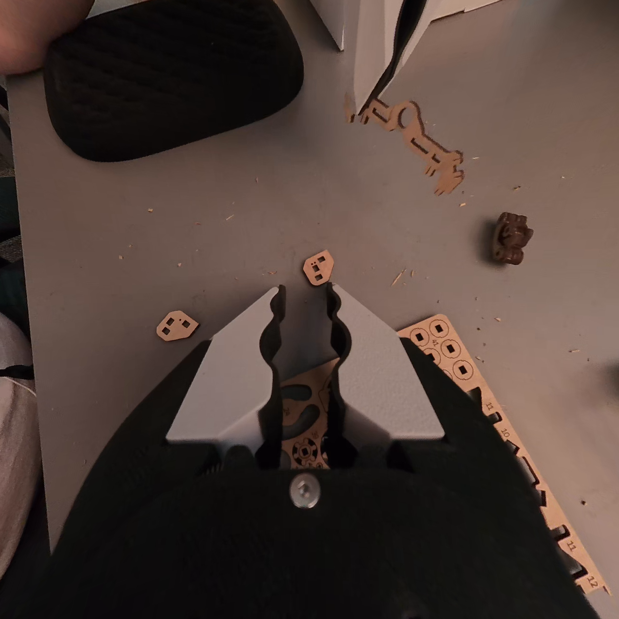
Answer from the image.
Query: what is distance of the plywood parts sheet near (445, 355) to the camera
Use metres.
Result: ~0.141 metres
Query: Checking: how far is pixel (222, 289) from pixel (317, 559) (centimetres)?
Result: ~13.9 centimetres
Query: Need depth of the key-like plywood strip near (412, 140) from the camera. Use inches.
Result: ~4.8 inches
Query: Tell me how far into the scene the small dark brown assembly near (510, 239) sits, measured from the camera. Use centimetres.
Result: ~14.7 centimetres
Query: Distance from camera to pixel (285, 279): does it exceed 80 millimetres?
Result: yes
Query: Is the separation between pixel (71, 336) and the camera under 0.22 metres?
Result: yes
